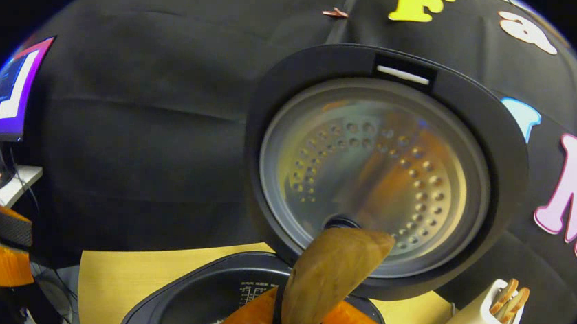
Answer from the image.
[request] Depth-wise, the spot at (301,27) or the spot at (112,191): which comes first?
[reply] the spot at (112,191)
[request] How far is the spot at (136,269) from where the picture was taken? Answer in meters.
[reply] approximately 0.385 m
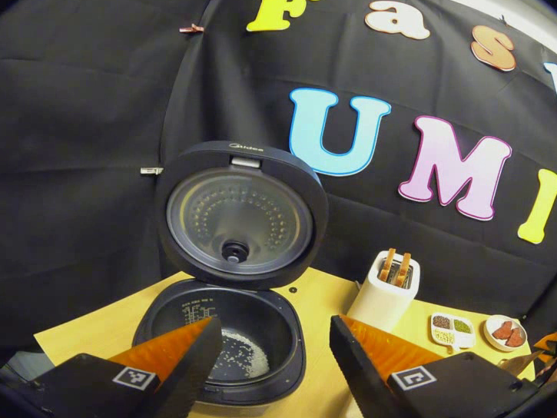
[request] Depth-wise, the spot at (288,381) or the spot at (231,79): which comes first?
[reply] the spot at (288,381)
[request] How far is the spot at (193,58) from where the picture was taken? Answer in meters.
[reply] approximately 0.834 m
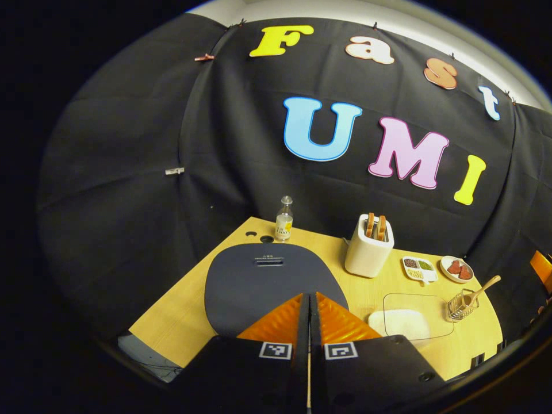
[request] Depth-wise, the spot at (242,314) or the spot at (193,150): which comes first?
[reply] the spot at (242,314)
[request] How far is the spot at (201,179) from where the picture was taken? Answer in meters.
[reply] approximately 0.898 m
